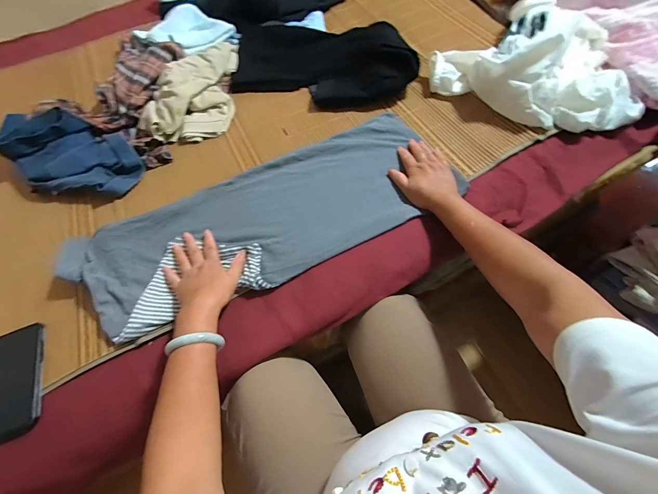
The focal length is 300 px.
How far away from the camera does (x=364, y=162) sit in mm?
605

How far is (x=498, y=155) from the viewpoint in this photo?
1.883ft

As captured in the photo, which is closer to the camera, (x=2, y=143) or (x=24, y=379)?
(x=24, y=379)

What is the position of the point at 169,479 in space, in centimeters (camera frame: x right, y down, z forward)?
(-15.8, 23.1, 29.4)

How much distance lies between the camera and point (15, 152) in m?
0.622

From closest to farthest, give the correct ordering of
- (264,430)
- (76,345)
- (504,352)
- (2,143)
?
1. (264,430)
2. (76,345)
3. (2,143)
4. (504,352)

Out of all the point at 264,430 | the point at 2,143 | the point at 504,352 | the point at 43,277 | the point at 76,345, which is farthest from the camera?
the point at 504,352

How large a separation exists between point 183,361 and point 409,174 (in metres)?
0.483

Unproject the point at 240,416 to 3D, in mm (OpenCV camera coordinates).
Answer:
(-133, 255, 447)

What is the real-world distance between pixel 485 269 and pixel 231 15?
0.913 m

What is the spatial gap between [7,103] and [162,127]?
1.709 feet

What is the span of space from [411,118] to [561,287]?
0.476 meters

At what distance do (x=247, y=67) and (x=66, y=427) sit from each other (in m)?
0.806

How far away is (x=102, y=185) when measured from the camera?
590 mm

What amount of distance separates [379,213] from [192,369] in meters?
0.382

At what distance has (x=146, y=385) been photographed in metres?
0.455

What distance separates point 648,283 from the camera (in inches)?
18.32

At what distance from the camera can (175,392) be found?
13.88 inches

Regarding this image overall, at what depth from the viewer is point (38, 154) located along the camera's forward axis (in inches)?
24.75

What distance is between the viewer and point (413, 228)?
1.715 ft

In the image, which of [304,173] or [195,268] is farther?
[304,173]

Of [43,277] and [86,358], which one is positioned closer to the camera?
[86,358]

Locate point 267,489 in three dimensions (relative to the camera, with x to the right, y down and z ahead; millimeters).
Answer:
(-86, 340, 418)
